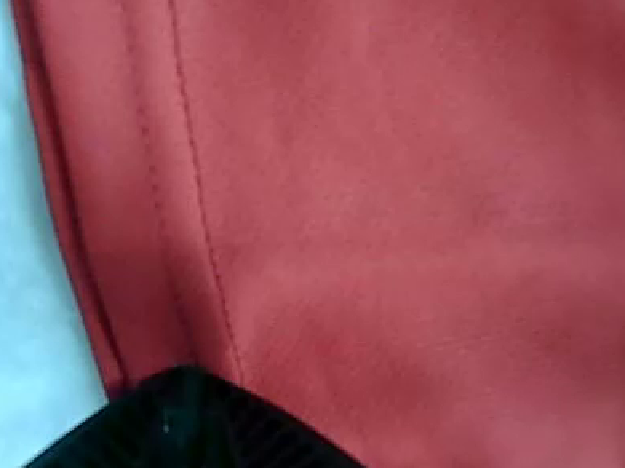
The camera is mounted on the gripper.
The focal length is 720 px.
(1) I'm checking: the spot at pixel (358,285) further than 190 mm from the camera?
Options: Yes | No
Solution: No
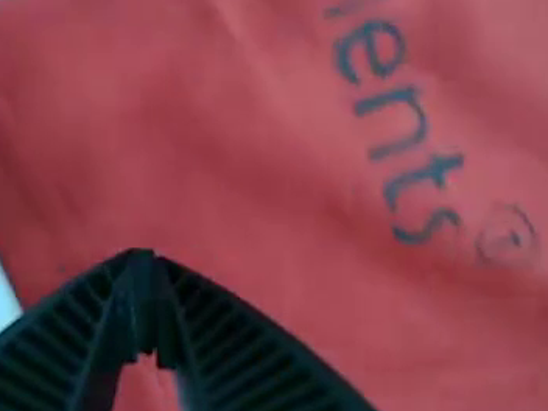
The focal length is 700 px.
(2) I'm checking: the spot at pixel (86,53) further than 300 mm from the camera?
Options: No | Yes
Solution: No
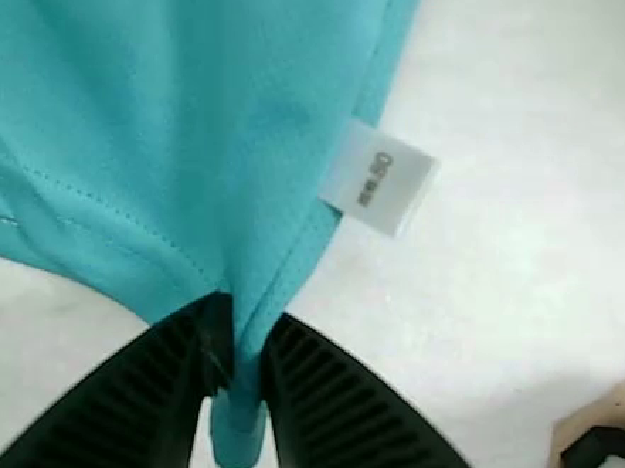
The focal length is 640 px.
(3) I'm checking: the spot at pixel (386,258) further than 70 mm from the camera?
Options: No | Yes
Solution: Yes
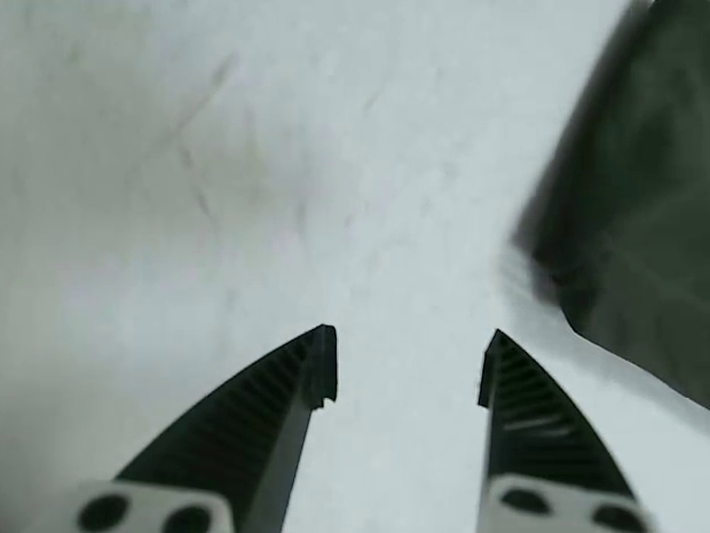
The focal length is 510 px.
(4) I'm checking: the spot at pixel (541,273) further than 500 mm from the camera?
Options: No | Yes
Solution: No
